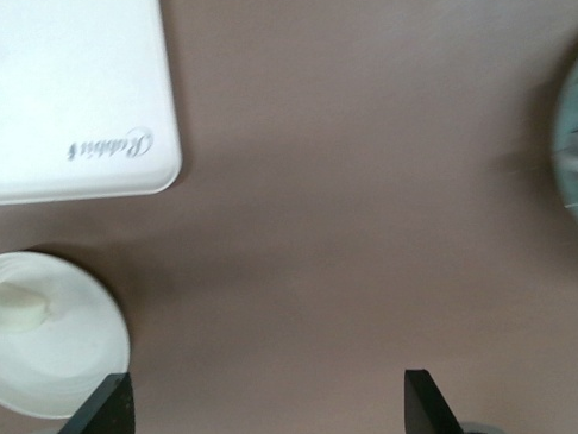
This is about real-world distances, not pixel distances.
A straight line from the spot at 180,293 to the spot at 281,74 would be 25 centimeters long.
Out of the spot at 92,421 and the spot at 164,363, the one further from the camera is the spot at 164,363.
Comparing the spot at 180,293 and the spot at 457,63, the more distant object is the spot at 180,293.
